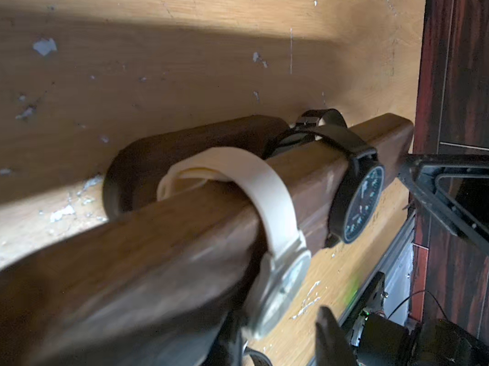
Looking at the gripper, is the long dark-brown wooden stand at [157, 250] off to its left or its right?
Left

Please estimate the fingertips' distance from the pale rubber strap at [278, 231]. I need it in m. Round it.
0.03 metres

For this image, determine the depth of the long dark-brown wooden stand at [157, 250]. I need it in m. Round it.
0.07 metres

